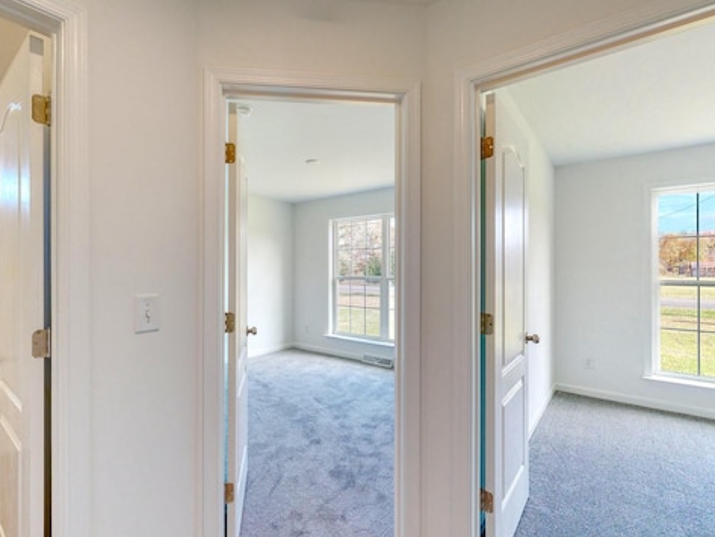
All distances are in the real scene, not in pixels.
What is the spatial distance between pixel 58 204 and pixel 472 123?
1.45 metres

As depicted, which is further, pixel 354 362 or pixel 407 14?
pixel 354 362

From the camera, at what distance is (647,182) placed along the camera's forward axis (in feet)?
12.6

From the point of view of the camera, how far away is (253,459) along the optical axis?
244 centimetres

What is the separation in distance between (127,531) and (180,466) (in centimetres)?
23

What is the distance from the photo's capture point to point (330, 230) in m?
5.52

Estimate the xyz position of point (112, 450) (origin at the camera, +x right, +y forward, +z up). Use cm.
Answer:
(-78, 106, -58)

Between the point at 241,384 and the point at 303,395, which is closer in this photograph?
the point at 241,384

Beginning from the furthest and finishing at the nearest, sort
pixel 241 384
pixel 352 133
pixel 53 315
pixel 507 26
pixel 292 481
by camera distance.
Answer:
pixel 352 133
pixel 292 481
pixel 241 384
pixel 507 26
pixel 53 315

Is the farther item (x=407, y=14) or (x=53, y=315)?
(x=407, y=14)

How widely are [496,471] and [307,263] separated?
448cm

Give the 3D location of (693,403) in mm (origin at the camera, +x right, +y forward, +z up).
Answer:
(2945, 3697, -1201)

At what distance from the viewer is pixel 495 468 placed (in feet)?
5.18

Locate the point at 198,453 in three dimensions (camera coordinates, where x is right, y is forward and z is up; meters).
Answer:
(-0.60, 1.29, -0.69)

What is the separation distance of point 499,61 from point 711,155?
11.0 ft

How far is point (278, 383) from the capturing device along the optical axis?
4.10 meters

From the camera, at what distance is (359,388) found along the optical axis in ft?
13.4

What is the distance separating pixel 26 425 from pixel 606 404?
14.9 feet

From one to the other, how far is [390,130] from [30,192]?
2467 millimetres

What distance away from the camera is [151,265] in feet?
3.78

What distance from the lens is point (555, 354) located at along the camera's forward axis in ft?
14.0

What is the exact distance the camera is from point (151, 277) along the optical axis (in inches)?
45.4

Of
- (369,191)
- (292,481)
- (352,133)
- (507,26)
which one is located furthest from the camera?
(369,191)
